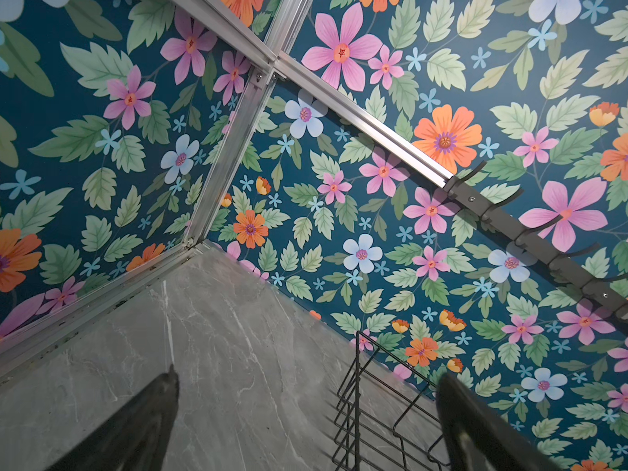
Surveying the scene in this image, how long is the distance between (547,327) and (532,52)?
1.642ft

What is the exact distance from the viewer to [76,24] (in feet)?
0.728

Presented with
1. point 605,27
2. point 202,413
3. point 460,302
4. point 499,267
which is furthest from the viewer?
point 460,302

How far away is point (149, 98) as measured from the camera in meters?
0.330

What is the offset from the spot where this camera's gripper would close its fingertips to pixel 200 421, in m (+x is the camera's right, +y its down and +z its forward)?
(-0.141, 0.170, 0.234)

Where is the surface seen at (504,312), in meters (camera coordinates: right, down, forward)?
(0.414, 0.158, 0.580)

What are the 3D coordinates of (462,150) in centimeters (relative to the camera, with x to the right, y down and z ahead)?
(27.8, -14.9, 50.2)

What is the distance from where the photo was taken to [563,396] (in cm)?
60.6

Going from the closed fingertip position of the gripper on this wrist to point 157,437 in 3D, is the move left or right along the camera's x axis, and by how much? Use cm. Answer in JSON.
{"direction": "left", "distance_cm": 4.5}

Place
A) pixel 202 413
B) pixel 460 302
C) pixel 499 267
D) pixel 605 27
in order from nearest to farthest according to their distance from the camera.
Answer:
1. pixel 202 413
2. pixel 605 27
3. pixel 499 267
4. pixel 460 302

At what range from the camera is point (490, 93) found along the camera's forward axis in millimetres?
467

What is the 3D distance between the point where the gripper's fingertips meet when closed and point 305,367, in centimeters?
43.9

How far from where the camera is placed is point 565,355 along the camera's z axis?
58.1 centimetres

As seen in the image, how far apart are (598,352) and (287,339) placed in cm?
65.4

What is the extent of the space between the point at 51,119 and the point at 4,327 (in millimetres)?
258

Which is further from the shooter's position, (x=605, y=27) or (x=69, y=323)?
(x=605, y=27)

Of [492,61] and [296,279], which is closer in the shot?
[492,61]

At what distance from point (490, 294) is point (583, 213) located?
0.690ft

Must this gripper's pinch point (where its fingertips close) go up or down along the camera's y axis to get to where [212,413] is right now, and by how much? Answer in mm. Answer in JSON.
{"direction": "down", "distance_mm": 169}

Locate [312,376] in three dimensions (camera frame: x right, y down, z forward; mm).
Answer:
(-5, 245, 485)

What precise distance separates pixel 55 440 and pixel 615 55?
2.813 ft

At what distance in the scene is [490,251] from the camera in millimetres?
550

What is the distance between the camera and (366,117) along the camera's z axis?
49.2cm

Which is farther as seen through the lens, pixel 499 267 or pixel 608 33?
pixel 499 267

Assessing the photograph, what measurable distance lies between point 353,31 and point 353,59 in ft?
0.133

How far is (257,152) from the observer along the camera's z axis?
0.577 meters

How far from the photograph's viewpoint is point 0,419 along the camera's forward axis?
236mm
